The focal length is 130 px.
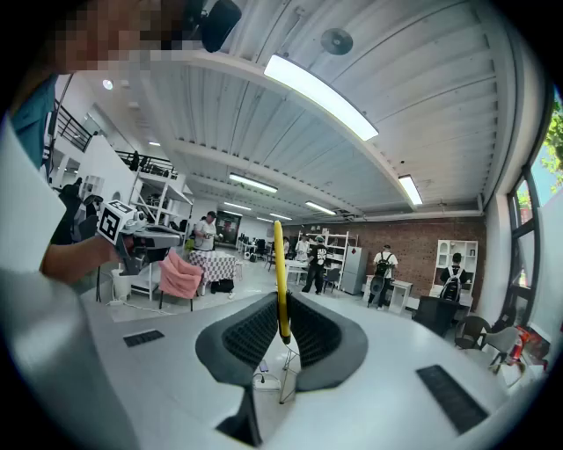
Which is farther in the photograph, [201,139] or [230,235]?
[230,235]

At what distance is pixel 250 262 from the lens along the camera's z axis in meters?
7.077

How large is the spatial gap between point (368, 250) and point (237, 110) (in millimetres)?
5834

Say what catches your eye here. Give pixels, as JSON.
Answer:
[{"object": "thin yellow strip", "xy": [280, 268]}]

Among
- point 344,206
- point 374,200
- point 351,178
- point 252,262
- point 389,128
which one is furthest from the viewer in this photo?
point 252,262

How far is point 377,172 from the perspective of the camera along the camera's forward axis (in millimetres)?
2494

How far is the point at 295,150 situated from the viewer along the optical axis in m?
2.509

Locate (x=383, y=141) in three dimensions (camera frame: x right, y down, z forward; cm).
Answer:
(164.4, -141.8, 163.7)

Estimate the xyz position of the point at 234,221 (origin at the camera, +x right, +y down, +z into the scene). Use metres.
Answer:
(-2.843, -0.345, 7.651)

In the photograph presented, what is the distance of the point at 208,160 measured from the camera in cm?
334.0

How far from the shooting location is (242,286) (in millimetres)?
3624

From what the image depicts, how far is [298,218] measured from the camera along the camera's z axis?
7.716 m

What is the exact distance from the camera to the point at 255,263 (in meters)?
7.197

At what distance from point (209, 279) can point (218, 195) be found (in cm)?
532.7

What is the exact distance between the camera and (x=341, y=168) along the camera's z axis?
2741 millimetres

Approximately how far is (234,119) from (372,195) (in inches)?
162.31

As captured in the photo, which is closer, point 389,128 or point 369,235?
point 389,128

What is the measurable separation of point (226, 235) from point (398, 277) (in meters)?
8.381
